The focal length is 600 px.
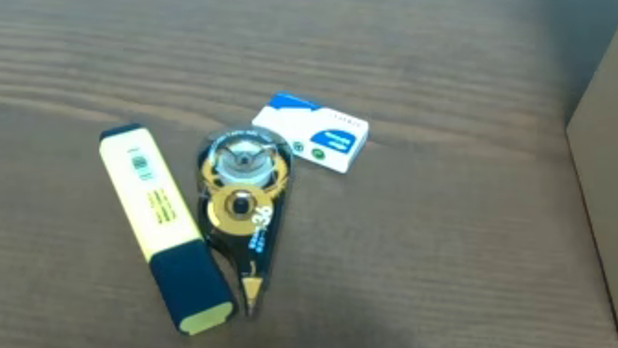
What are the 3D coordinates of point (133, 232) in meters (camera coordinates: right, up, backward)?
(-0.079, -0.027, -0.267)

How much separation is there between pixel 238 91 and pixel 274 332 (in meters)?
0.153

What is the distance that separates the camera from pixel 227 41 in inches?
14.70

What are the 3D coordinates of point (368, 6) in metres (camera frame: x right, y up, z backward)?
(0.041, 0.114, -0.414)

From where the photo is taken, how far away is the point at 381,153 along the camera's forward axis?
31.5 cm

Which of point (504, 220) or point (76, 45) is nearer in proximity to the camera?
point (504, 220)

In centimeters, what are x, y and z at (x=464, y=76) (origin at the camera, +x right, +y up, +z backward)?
(9.5, 5.9, -36.9)

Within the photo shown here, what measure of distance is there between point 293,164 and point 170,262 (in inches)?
3.49

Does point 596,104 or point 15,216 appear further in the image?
point 596,104

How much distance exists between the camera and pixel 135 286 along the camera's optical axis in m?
0.248

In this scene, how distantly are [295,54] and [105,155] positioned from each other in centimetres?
14.1

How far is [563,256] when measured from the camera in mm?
278

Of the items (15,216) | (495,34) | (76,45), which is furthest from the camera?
(495,34)

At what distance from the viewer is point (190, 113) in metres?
0.325

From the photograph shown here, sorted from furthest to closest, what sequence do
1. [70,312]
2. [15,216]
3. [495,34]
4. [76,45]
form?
[495,34] > [76,45] > [15,216] > [70,312]

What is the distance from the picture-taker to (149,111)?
324 millimetres

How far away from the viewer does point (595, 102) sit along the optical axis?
0.307 m

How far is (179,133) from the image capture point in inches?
12.37

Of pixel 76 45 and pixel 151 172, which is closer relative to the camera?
pixel 151 172

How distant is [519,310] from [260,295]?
112mm

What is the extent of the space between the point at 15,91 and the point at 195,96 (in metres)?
0.098

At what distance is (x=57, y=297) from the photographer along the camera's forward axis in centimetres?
24.2
